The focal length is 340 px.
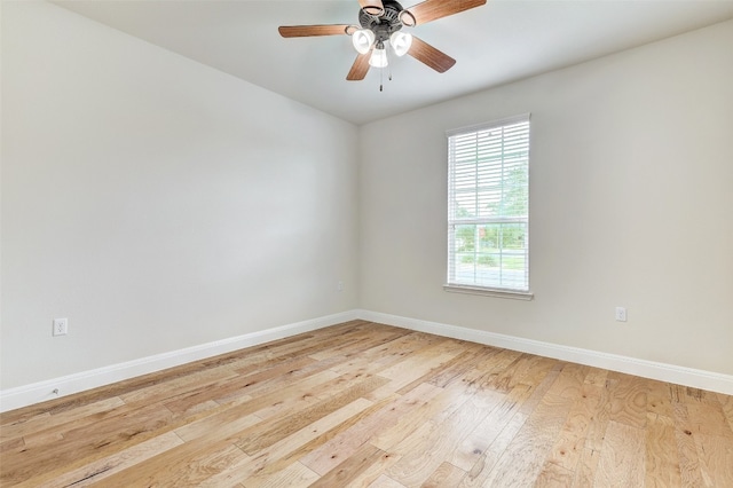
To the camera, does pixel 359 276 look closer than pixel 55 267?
No

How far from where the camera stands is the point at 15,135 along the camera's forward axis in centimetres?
219

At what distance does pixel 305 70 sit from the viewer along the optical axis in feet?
10.3

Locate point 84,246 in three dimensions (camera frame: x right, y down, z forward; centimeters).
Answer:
(-205, 2, 245)

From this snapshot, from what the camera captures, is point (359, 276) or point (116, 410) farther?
point (359, 276)

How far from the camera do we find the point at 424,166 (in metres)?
4.02

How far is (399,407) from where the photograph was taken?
2207 millimetres

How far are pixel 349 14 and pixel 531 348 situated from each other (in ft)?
10.6

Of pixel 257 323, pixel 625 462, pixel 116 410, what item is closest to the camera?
pixel 625 462

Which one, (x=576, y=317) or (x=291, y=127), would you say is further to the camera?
(x=291, y=127)

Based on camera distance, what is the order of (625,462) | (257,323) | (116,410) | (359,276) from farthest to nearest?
(359,276) → (257,323) → (116,410) → (625,462)

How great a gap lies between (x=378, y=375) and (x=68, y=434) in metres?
1.95

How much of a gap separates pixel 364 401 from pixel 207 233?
205cm

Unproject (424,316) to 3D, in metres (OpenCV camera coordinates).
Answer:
(0.69, 0.86, 4.02)

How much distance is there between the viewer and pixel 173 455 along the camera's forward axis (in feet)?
5.58

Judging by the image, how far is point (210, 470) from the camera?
1592mm

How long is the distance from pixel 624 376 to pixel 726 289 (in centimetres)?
94

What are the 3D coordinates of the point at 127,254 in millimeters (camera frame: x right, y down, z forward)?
(-1870, 85, 2646)

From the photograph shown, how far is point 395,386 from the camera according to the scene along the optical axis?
8.24ft

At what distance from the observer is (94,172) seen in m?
2.49

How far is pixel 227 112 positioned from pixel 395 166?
2018 millimetres

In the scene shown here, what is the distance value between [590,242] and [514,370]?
129cm

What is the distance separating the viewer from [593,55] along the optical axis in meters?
2.83
